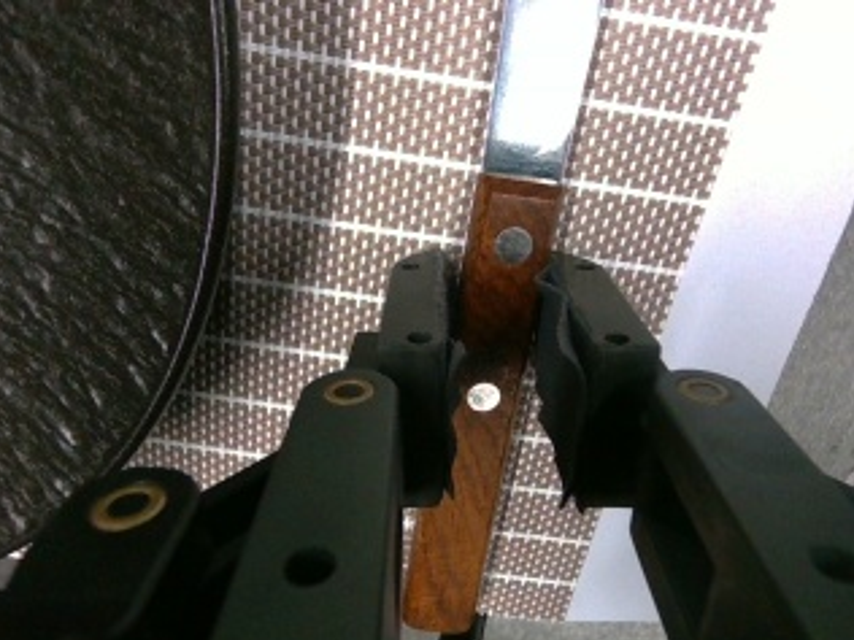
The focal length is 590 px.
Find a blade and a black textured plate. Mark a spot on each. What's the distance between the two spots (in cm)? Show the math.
Blade: at (539, 149), depth: about 9.0 cm
Black textured plate: at (58, 103), depth: about 8.0 cm
Offset in the image plane: about 6.8 cm
Depth offset = 9.0 - 8.0 = 1.0 cm
Total distance = sqrt(offset in the image plane^2 + depth offset^2) = sqrt(6.8^2 + 1.0^2) = 6.9 cm
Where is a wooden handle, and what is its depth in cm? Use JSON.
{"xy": [514, 203], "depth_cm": 8.6}
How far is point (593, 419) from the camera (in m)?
0.08
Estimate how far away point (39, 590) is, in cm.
4.9
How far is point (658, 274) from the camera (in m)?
0.10
